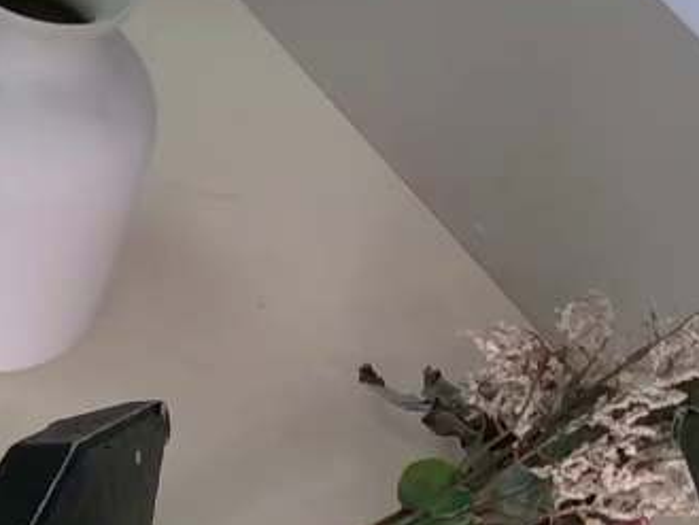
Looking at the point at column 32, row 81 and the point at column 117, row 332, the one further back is the point at column 117, row 332.
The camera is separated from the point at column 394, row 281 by 41.4 cm.
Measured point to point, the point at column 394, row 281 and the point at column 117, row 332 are 14.5 cm apart.
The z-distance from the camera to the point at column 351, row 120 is 47.9 cm.
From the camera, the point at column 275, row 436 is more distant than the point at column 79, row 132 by 10.9 cm.
